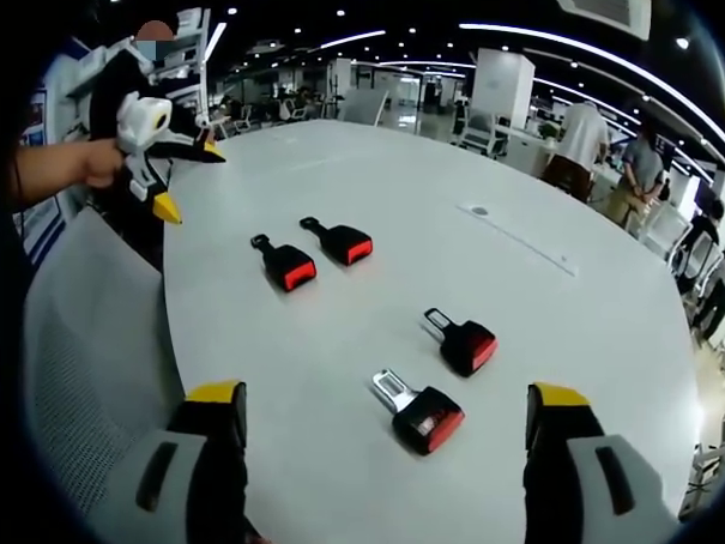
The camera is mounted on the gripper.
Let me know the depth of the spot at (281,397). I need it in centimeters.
21.5 cm
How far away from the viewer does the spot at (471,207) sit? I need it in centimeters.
52.4 cm
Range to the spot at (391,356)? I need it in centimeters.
25.3 cm
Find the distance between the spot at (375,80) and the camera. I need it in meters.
5.008 m
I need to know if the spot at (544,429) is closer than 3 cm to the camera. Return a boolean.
false
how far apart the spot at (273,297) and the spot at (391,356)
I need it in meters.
0.165 m
